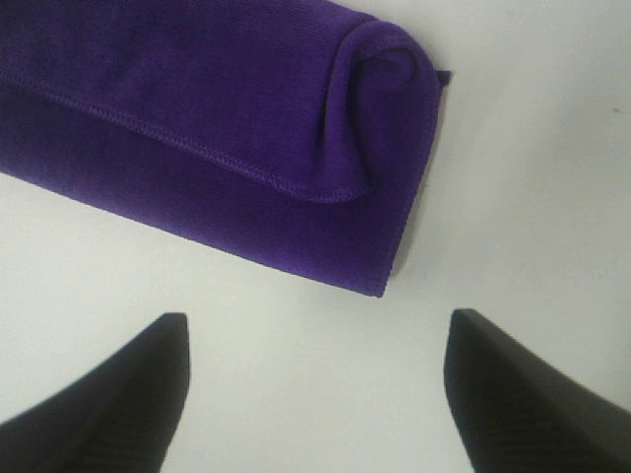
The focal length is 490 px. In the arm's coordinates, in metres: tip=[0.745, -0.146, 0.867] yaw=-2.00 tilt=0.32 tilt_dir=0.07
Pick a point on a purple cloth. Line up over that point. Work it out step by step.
Purple cloth: at (259, 130)
Spot straight below the gripper: (347, 267)
Offset right in the image ≈ -0.039 m
Offset up in the image ≈ 0.063 m
Image right, in the arm's axes = (cos(yaw), sin(yaw)) = (cos(-2.00), sin(-2.00)) = (-0.416, -0.909)
Image up, in the arm's axes = (-sin(yaw), cos(yaw)) = (0.909, -0.416)
Move = offset right * image right + offset up * image up = -0.039 * (-0.416, -0.909) + 0.063 * (0.909, -0.416) = (0.073, 0.009) m
Target = tip + move = (0.745, -0.146) + (0.073, 0.009) = (0.818, -0.137) m
Distance to move = sqrt(0.073^2 + 0.009^2) = 0.074 m
Lined up before the move (within 0.02 m)? 0.074 >= 0.02, so no
